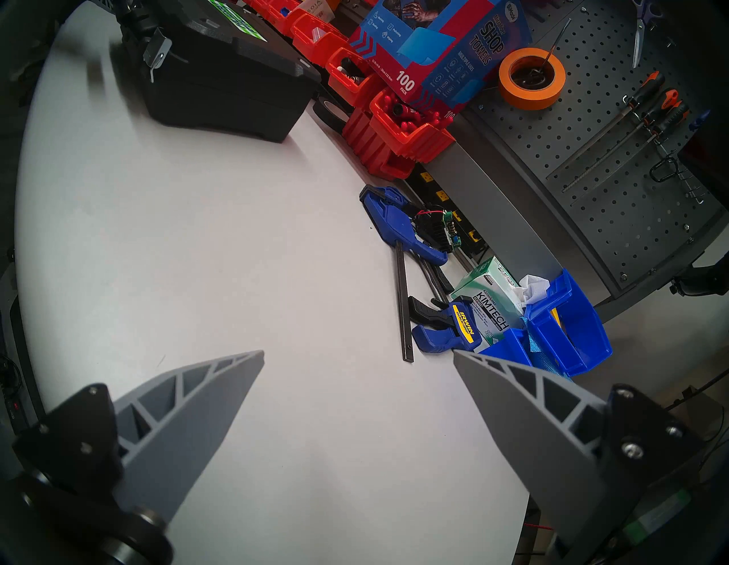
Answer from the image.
- What is the distance between the silver latch at (158, 51) and the tool box at (237, 79), measured point to point?
- approximately 91 mm
- Okay, the tool box at (237, 79) versus the silver latch at (158, 51): which one's closer to the camera?
- the silver latch
- Given the spot at (195, 88) and the spot at (589, 75), return the one closer to the camera.
- the spot at (195, 88)
- What distance separates the spot at (135, 121) from the camera?
- approximately 236 mm
- distance camera the spot at (467, 334)
- approximately 365 mm
- Distance of the spot at (603, 92) from the lens?
- approximately 378 mm
